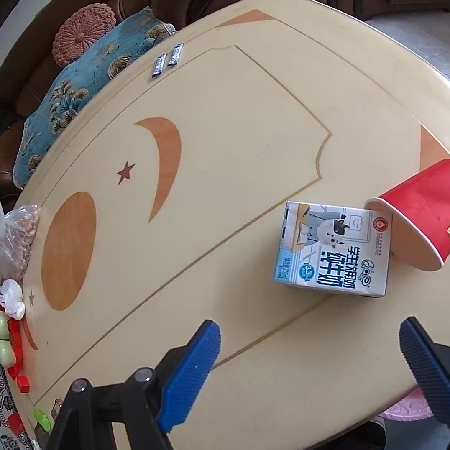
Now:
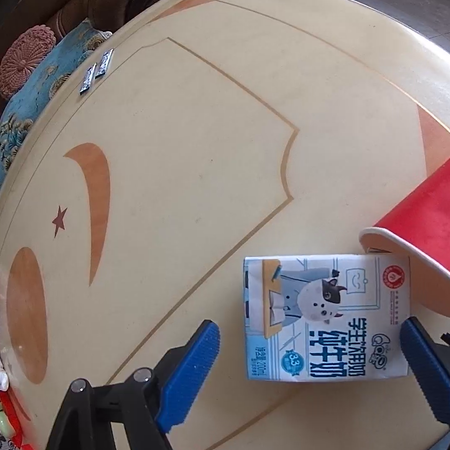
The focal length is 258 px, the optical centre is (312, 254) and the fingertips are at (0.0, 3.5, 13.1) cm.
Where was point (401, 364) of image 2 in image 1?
[381, 286]
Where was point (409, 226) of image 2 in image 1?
[397, 199]
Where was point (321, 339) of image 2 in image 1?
[328, 257]
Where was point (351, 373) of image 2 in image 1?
[345, 285]
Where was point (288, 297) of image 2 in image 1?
[311, 227]
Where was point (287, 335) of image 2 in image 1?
[307, 252]
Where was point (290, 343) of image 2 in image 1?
[307, 258]
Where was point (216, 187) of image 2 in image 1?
[268, 163]
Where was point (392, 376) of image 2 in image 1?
[374, 294]
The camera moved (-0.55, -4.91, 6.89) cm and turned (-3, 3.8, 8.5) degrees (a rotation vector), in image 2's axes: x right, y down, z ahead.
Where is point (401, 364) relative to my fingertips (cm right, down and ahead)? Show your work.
Same point in image 1: (381, 286)
Lens distortion: too large to triangulate
Depth ≈ 11.5 cm
Right of the camera ≈ 4.5 cm
Down from the camera ≈ 5.5 cm
From the fingertips = (right, down, depth) - fingertips = (4.5, 5.5, 11.5) - (0.0, 3.5, 13.1) = (4.5, 2.0, -1.6) cm
Between the fingers? maybe
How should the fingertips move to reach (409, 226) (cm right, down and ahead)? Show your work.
Same point in image 1: (397, 199)
Lens distortion: too large to triangulate
Depth ≈ 11.1 cm
Right of the camera ≈ 4.4 cm
Down from the camera ≈ -1.3 cm
From the fingertips = (right, down, depth) - fingertips = (4.4, -1.3, 11.1) - (0.0, 3.5, 13.1) = (4.4, -4.8, -2.0) cm
Between the fingers? no
